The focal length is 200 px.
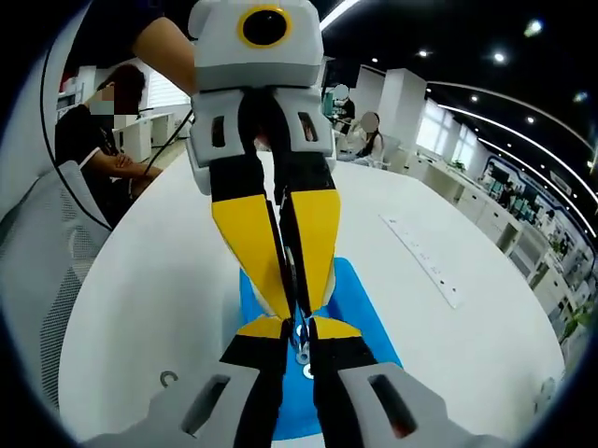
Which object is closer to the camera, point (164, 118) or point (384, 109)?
point (164, 118)

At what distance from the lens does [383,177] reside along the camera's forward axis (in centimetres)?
78.8

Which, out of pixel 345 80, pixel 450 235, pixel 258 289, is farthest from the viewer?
pixel 345 80

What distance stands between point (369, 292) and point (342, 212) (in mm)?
219

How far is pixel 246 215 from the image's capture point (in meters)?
0.071

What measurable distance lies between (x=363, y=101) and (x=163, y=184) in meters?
4.731

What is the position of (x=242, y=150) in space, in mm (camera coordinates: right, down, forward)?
(-26, -35, 81)

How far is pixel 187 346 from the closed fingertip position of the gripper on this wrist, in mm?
130

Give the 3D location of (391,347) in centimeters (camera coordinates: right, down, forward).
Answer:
(7.9, 10.4, 13.6)

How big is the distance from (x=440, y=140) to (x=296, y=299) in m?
6.218

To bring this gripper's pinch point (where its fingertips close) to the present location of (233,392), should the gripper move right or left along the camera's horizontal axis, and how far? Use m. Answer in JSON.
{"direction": "left", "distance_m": 0.025}

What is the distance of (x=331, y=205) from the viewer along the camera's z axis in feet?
0.262

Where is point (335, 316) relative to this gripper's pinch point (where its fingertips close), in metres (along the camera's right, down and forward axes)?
(0.036, 0.042, 0.087)

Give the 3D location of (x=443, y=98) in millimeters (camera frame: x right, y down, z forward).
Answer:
(3709, -3402, 3284)

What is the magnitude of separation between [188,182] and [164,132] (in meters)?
3.814

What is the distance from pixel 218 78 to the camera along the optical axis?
0.082 meters

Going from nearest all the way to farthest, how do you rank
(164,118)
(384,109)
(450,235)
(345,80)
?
(450,235)
(345,80)
(164,118)
(384,109)

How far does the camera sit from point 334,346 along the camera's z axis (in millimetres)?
74

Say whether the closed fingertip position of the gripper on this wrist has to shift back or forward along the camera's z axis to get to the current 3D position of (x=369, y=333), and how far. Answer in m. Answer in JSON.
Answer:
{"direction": "forward", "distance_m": 0.039}

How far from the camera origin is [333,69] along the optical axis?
57.15 inches

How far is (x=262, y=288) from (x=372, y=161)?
230.4 cm

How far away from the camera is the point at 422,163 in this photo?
2.597 meters

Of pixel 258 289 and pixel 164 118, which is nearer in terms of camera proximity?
pixel 258 289

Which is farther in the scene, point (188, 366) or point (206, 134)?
point (188, 366)

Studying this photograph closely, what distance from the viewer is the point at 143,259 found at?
21.1 centimetres

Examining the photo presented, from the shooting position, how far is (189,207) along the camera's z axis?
1.108ft

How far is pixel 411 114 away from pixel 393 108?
18.70 inches
